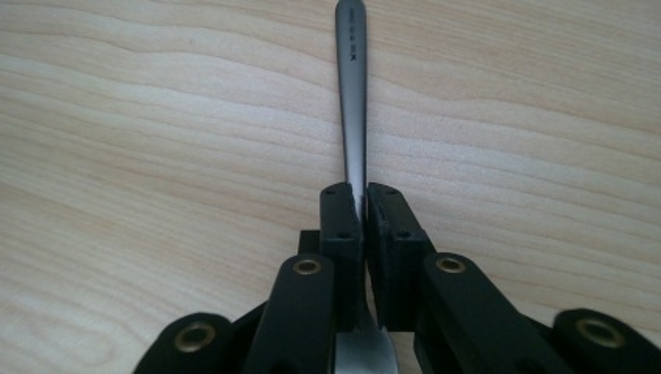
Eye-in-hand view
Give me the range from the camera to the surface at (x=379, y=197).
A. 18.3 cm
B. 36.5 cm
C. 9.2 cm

C

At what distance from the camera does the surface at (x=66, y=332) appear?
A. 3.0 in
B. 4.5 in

B

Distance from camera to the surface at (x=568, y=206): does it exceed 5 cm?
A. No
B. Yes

B

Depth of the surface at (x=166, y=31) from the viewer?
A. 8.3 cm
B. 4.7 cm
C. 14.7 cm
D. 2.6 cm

C

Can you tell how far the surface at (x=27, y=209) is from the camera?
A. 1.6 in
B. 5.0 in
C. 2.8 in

B

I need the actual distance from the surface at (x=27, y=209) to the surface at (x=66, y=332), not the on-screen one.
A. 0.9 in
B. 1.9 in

B

